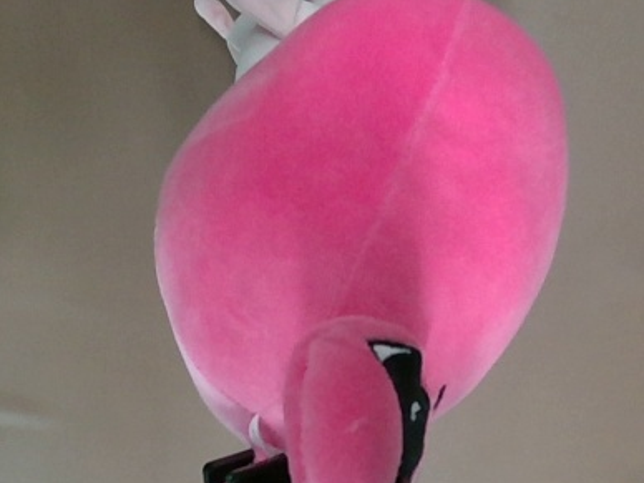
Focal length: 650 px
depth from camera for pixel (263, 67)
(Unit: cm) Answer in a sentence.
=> Seen from the camera, pixel (263, 67) lies at a depth of 19.4 cm.
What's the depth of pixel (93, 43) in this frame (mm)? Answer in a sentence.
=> From the lens, pixel (93, 43) is about 545 mm away.
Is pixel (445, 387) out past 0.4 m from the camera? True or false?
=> False.
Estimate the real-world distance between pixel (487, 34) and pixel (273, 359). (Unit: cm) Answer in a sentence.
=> Measured point to point, pixel (487, 34) and pixel (273, 359) are 10.9 cm apart.
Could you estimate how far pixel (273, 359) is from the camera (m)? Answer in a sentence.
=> The camera sees pixel (273, 359) at a depth of 0.163 m.
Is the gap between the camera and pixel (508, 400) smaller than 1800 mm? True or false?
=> True.
